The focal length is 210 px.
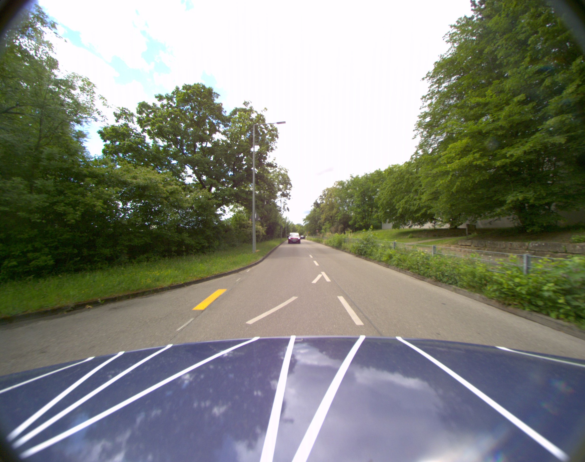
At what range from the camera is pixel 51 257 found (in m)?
6.18

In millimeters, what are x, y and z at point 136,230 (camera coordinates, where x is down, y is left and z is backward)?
(-132, 6669, -8728)

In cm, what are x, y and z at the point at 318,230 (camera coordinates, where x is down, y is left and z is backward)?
(-111, -900, -7358)

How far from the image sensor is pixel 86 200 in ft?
22.9

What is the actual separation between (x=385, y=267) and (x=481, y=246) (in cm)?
706

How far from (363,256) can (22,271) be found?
1264cm

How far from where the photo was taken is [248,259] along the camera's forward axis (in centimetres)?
948

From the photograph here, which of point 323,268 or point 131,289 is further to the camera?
point 323,268

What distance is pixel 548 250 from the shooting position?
8472 millimetres

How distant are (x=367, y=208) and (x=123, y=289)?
4474cm

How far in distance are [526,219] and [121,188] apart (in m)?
17.2

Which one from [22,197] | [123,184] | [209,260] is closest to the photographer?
[22,197]

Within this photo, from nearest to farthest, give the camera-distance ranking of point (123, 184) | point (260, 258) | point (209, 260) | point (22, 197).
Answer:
point (22, 197) < point (123, 184) < point (209, 260) < point (260, 258)

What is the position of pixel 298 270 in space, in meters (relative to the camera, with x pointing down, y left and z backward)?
(1.60, -0.23, -8.94)

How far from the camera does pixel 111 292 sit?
523 cm

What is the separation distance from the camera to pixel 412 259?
295 inches

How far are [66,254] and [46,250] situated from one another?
565 mm

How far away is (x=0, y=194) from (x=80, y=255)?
262cm

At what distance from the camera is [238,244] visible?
19.2 m

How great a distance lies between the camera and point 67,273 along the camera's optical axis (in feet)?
21.9

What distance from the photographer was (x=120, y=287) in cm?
567

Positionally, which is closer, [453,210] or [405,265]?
[405,265]

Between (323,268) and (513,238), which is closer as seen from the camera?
(323,268)
